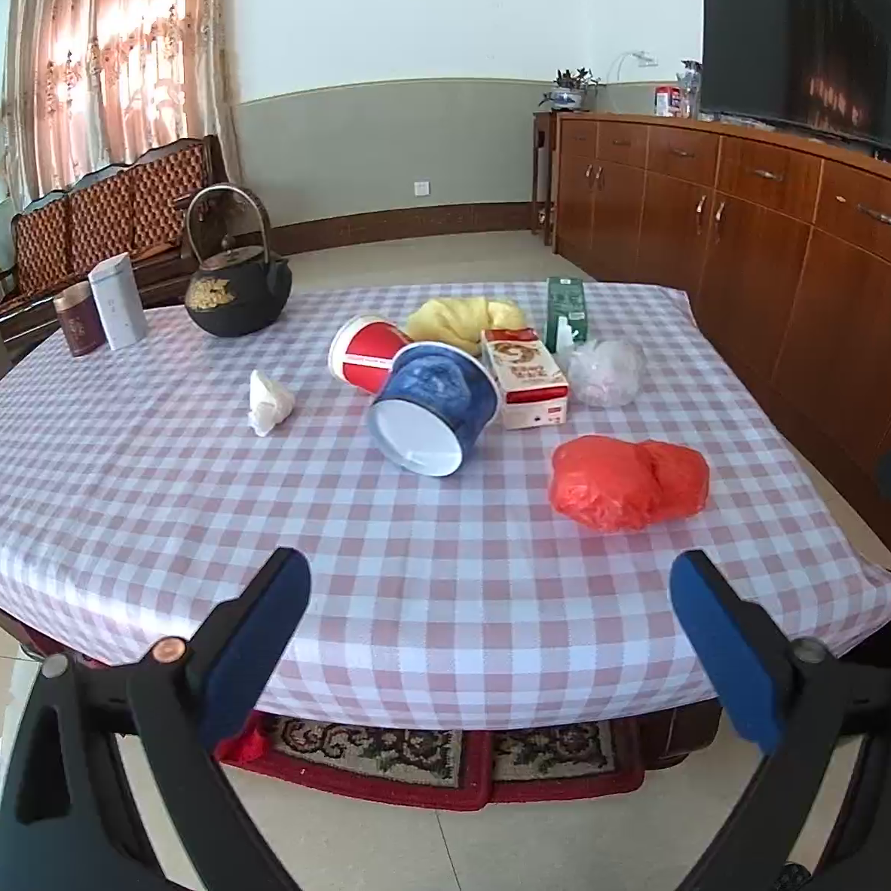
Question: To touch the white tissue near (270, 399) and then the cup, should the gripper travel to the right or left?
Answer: right

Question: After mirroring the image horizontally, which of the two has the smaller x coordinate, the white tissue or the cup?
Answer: the cup

